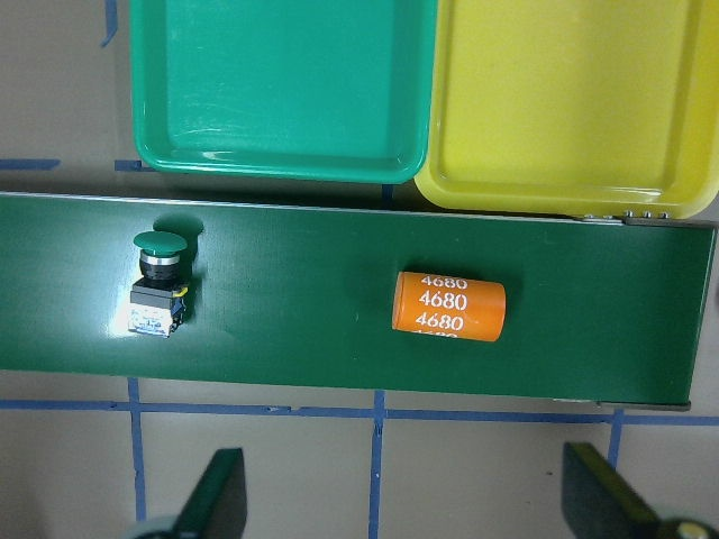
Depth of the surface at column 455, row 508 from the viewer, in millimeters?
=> 541 millimeters or so.
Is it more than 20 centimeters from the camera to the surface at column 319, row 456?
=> yes
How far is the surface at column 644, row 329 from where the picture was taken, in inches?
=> Approximately 16.7 inches.
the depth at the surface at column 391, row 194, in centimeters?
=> I'd estimate 47.7 centimeters.
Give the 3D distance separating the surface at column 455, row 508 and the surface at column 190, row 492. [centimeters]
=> They're about 27.6 centimeters apart.
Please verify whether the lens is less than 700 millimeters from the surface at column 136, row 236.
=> yes
